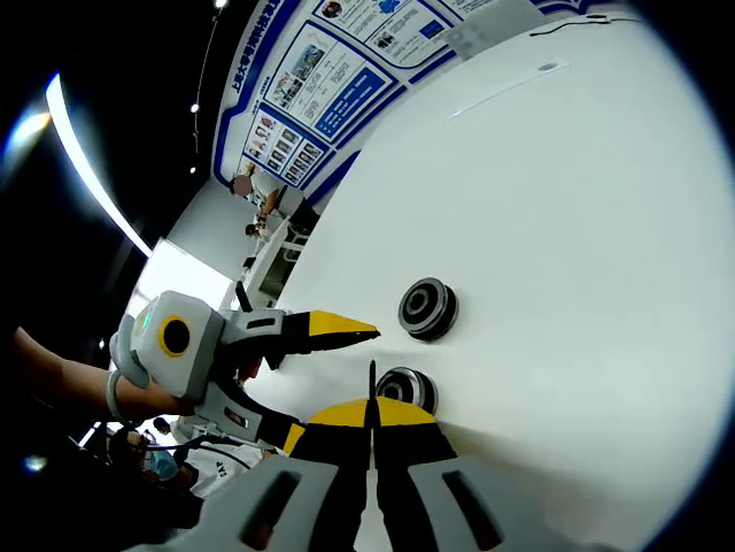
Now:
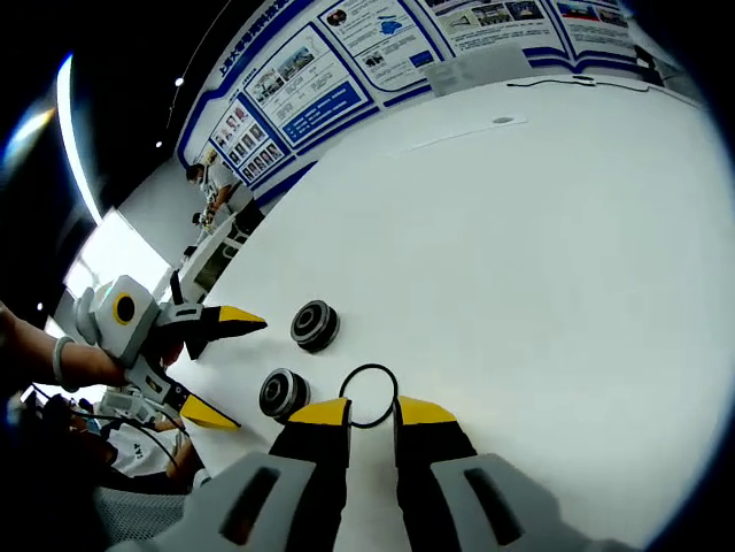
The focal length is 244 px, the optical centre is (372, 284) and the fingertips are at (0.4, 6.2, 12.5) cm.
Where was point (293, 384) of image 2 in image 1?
[419, 386]
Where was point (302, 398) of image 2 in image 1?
[430, 400]
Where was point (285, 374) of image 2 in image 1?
[406, 374]
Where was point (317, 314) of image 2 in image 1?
[432, 295]
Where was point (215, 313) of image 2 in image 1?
[302, 323]
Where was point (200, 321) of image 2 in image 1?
[283, 336]
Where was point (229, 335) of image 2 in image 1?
[326, 347]
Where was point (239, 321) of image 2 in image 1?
[339, 333]
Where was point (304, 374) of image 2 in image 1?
[425, 370]
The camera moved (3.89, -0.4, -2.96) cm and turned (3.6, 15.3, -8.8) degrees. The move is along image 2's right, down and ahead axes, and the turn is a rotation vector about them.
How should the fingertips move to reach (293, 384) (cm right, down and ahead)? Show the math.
In image 1: (419, 386)
Lens distortion: too large to triangulate
Estimated depth ≈ 15.9 cm
Right of the camera ≈ -5.7 cm
Down from the camera ≈ 7.2 cm
From the fingertips = (right, down, depth) − fingertips = (-5.7, 7.2, 15.9) − (0.4, 6.2, 12.5) = (-6.1, 1.0, 3.4) cm
Would the fingertips close on that exact spot? no
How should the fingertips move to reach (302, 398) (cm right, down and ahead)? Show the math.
In image 1: (430, 400)
Lens distortion: too large to triangulate
Estimated depth ≈ 16.0 cm
Right of the camera ≈ -5.1 cm
Down from the camera ≈ 8.4 cm
From the fingertips = (right, down, depth) − fingertips = (-5.1, 8.4, 16.0) − (0.4, 6.2, 12.5) = (-5.5, 2.2, 3.5) cm
Would the fingertips close on that exact spot? no
